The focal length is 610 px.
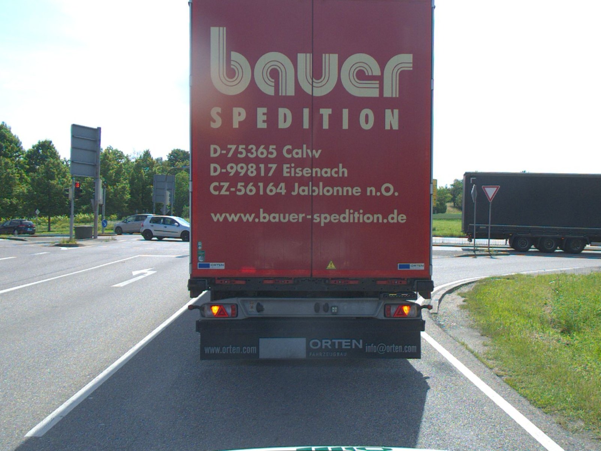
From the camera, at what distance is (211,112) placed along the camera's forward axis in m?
6.25

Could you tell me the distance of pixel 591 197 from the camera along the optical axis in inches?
1222

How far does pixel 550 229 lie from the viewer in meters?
31.5

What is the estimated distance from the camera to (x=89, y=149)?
118 feet

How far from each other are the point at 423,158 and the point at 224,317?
8.61ft

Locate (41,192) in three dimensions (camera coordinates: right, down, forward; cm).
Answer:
(-3039, -370, 7175)

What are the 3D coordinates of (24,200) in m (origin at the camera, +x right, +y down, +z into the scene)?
(-32.45, -2.78, 71.93)

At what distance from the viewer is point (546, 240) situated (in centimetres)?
3177

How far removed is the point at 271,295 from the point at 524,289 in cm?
875

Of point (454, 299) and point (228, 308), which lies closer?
point (228, 308)

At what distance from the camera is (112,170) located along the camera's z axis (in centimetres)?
7718

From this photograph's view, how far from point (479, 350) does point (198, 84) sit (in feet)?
14.8

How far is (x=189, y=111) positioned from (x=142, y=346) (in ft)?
9.39

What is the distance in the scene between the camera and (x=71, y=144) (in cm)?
3451

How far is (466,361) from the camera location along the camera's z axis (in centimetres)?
685

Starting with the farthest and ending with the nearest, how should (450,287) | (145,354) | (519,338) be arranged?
(450,287)
(519,338)
(145,354)

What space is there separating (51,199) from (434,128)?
237 feet

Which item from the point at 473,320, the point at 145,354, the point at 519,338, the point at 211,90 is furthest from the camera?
the point at 473,320

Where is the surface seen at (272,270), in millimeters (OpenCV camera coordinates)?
(-293, 445, 6295)

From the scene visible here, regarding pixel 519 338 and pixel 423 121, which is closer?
pixel 423 121

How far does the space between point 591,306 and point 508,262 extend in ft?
43.1

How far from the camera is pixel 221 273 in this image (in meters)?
6.27
